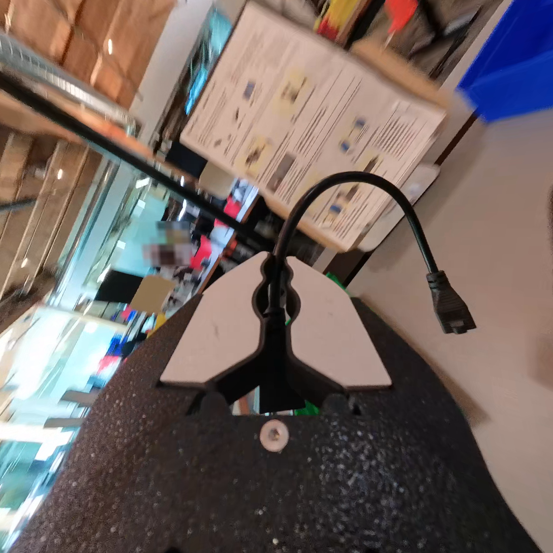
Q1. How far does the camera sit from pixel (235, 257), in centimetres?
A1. The depth is 219.1cm.

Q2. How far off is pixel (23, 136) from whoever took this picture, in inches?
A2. 140.4in from the camera.

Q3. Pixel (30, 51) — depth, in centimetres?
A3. Roughly 207.8cm from the viewpoint.

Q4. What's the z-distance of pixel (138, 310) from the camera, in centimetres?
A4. About 180.5cm.

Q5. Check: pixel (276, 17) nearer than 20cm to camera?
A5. No.

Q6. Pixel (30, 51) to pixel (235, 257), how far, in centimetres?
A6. Straight line: 258.8cm.

